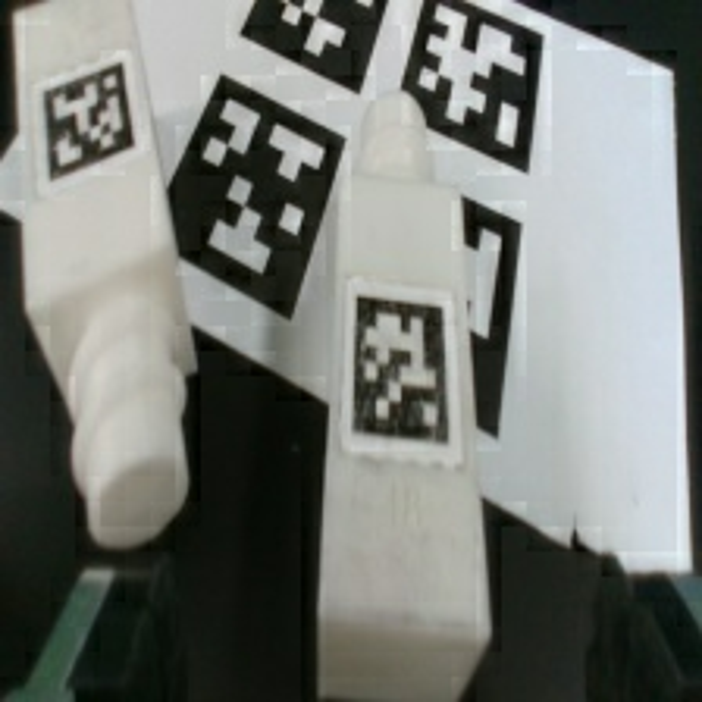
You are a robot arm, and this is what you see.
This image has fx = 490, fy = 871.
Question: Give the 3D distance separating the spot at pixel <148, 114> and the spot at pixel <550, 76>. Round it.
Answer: Roughly 14 centimeters

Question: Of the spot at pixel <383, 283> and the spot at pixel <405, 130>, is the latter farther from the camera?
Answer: Yes

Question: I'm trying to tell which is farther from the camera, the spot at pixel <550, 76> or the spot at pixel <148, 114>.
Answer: The spot at pixel <550, 76>

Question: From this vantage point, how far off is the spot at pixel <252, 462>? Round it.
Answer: Roughly 13 centimeters

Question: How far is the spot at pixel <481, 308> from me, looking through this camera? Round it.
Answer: Roughly 15 centimeters

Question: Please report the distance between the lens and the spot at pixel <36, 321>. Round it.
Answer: Roughly 10 centimeters

